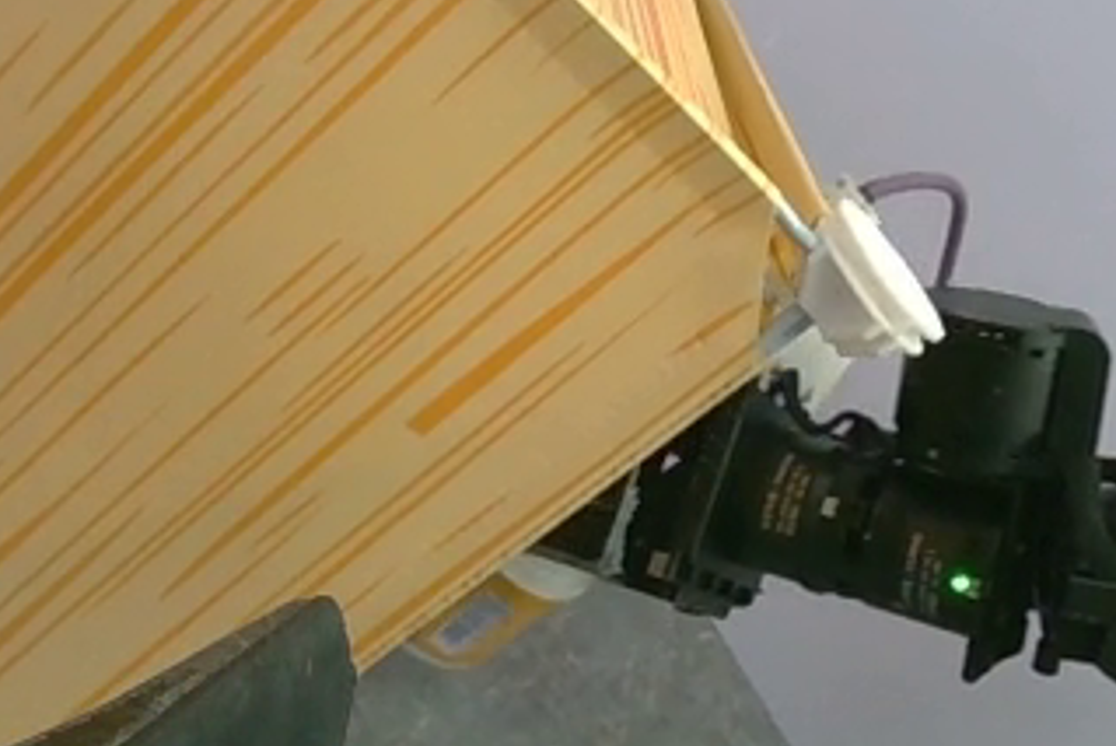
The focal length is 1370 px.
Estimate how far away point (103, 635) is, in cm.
30.7
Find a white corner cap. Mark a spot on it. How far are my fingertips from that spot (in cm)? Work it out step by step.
Where the fingertips would meet: pixel (738, 623), depth ≈ 14.9 cm
White corner cap: pixel (865, 299), depth ≈ 27.1 cm
Forward = object depth − fingertip depth = 27.1 − 14.9 = 12.2 cm
Right of the fingertips ≈ 2.3 cm
Down from the fingertips ≈ -4.8 cm
Distance = √(forward² + right² + down²) = √(12.2² + 2.3² + (-4.8)²) = 13.3 cm
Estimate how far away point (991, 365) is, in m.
0.452
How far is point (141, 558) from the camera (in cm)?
29.5
